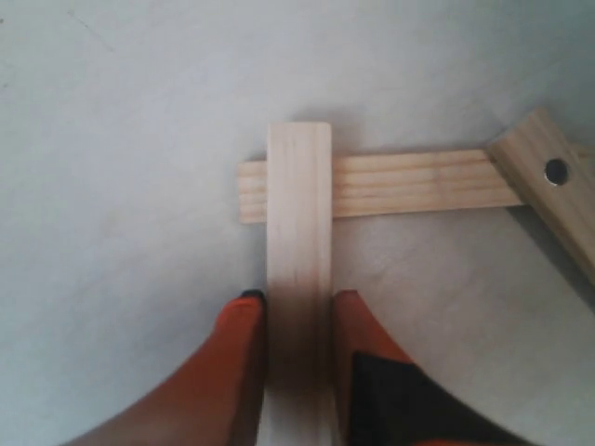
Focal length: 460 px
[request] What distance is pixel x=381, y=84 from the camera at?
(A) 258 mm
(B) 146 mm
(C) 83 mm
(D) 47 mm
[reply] B
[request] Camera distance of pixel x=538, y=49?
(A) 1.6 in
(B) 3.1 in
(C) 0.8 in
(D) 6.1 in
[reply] D
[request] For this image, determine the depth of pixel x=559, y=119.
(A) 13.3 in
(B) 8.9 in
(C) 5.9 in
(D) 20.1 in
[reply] C
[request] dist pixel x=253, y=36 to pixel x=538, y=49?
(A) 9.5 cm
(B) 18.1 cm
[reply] A
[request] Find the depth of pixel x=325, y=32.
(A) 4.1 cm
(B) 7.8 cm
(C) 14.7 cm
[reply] C
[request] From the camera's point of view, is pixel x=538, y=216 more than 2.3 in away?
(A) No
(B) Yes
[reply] B
